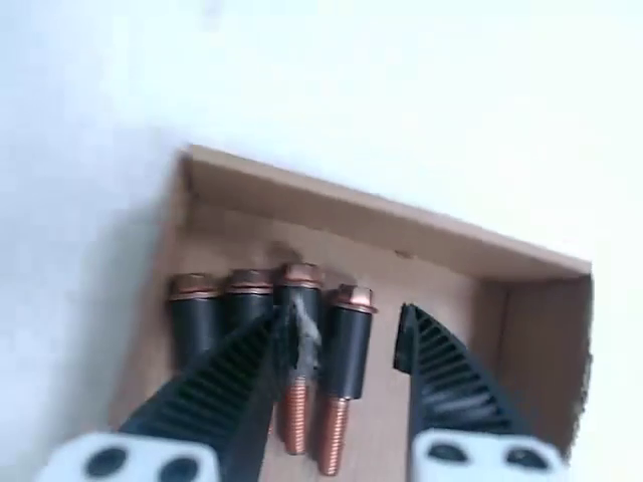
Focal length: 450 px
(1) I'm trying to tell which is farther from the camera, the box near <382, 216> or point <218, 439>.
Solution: the box near <382, 216>
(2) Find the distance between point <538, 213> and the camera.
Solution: 21.1 cm
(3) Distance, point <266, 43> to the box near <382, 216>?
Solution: 9.1 cm
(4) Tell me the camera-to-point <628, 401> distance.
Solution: 21.3 cm
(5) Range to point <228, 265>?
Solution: 17.9 cm
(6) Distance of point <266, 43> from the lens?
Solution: 18.6 cm
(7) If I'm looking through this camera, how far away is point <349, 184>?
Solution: 19.3 cm
